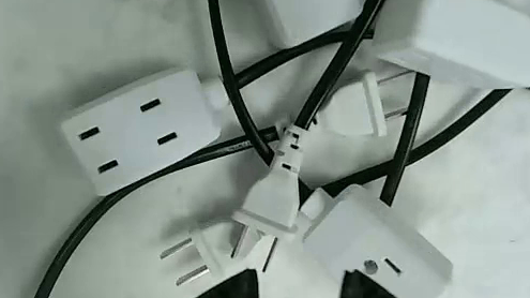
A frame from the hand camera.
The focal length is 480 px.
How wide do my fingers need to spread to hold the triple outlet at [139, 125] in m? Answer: 0.030
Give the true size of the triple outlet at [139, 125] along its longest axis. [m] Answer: 0.048
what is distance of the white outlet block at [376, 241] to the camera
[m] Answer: 0.164
